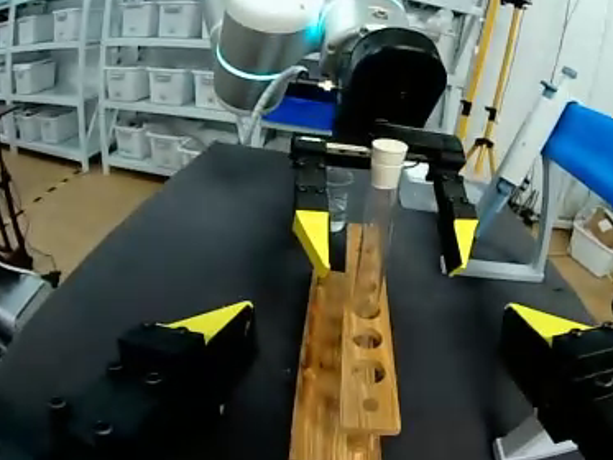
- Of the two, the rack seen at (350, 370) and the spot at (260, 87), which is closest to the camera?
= rack seen at (350, 370)
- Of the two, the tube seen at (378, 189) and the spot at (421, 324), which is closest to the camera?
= tube seen at (378, 189)
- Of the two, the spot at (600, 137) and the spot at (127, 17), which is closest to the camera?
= spot at (600, 137)
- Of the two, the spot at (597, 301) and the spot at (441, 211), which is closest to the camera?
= spot at (441, 211)
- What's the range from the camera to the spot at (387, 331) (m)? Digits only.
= 0.244
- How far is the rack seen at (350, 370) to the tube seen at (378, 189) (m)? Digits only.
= 0.118
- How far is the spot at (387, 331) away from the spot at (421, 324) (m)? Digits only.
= 0.145
